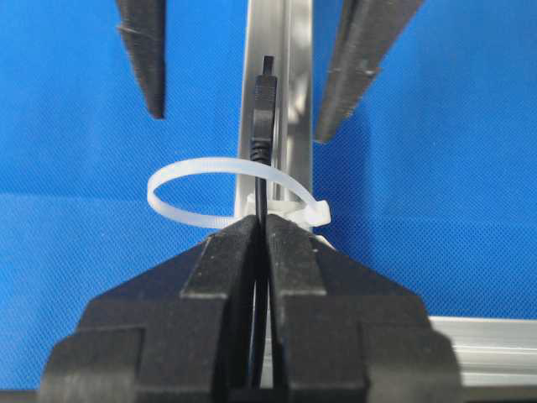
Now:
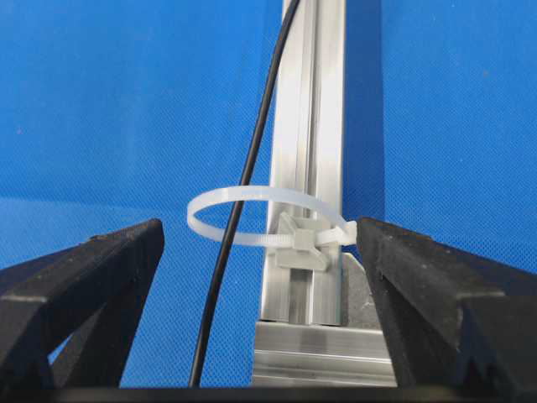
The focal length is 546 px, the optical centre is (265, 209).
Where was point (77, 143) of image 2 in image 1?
[38, 134]
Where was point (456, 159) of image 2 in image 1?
[429, 142]
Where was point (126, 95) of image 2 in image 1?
[89, 84]
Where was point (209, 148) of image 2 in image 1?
[176, 135]
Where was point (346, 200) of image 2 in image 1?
[318, 185]
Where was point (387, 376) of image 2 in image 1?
hidden
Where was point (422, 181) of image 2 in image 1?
[395, 165]
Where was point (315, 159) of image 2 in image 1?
[284, 141]
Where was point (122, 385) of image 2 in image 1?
hidden
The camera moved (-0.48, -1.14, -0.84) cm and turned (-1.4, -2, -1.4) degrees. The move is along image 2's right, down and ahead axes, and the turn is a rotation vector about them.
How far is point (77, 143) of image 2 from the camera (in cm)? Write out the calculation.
In image 1: (38, 134)
Lens distortion: small
Corrected for the turn = (38, 134) rotated by (1.4, 2, 1.4) degrees = (61, 116)
Shift in y = 116 − 143 = -27 px
Pixels from centre = 116 − 209 = -93 px
Depth = (focal length × move down − pixels from centre × move ahead) / shift = (546 × (-1.14) − (-93) × (-0.84)) / (-27) = (-622.44 − 78.12) / (-27) = -700.56 / (-27) = 25.9 cm
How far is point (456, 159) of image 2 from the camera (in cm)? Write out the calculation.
In image 1: (429, 142)
Lens distortion: small
Corrected for the turn = (429, 142) rotated by (1.4, 2, 1.4) degrees = (452, 132)
Shift in y = 132 − 159 = -27 px
Pixels from centre = 132 − 209 = -77 px
Depth = (focal length × move down − pixels from centre × move ahead) / shift = (546 × (-1.14) − (-77) × (-0.84)) / (-27) = (-622.44 − 64.68) / (-27) = -687.12 / (-27) = 25.4 cm
